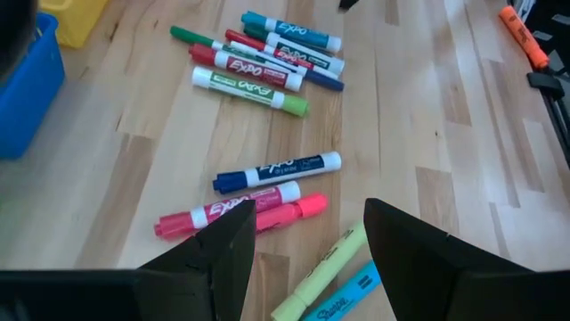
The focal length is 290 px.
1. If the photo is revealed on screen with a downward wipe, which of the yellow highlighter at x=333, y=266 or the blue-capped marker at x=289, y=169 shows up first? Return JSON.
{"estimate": "the blue-capped marker"}
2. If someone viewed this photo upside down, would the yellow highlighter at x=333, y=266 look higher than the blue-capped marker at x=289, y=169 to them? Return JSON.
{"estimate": "yes"}
